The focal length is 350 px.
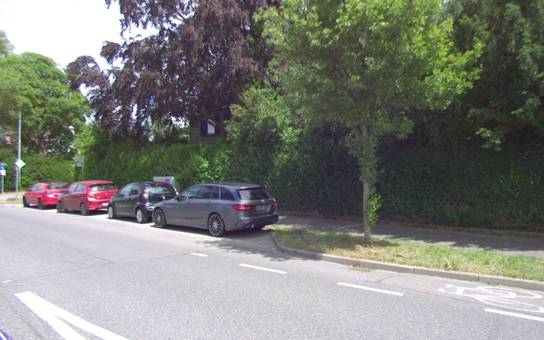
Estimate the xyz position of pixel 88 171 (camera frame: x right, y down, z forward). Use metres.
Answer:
(-12.71, 0.08, 25.49)

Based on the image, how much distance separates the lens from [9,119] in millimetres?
41671

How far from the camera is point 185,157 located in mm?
18725

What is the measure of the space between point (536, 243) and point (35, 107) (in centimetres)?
5193

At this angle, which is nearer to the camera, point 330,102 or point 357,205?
point 330,102

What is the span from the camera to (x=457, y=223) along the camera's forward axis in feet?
30.6

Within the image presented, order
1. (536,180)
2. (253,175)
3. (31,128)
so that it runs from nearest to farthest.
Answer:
(536,180) → (253,175) → (31,128)

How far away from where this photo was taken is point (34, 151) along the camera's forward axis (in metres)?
43.3

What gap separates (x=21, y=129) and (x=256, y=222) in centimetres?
4031

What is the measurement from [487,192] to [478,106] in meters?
2.22

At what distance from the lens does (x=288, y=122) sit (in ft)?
44.6

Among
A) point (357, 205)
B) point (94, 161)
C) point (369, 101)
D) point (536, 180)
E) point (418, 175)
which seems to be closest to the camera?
point (369, 101)

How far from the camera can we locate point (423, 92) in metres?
8.27

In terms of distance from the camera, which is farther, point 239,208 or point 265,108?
point 265,108

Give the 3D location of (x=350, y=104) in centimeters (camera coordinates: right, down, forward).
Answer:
(153, -125, 683)

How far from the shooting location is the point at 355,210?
38.1 ft

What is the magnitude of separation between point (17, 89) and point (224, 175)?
35.7 metres

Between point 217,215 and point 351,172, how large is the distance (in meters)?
4.70

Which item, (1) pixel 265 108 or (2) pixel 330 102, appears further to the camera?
(1) pixel 265 108

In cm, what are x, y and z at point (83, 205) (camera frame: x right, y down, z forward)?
(-815, 150, 1590)

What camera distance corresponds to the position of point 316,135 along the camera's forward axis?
1309 cm

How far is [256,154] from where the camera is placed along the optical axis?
49.1 feet

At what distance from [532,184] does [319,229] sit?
552 centimetres
